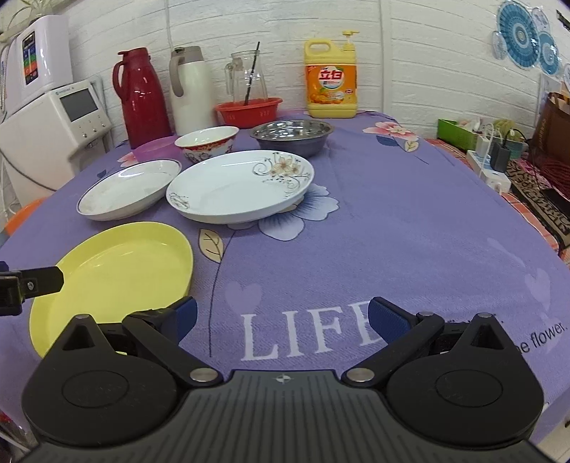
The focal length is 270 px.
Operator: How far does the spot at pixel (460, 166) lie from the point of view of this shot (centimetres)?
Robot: It's 36.6 cm away.
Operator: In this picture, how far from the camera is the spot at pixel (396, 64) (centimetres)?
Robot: 68.4 cm or so.
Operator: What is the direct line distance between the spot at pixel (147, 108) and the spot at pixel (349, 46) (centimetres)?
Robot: Approximately 58.4 cm.
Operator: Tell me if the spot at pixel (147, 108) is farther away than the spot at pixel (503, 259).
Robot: Yes.
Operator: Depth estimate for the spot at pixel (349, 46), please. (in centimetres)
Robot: 59.1 cm.
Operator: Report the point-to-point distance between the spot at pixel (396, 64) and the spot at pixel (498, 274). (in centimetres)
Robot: 78.6 cm or so.
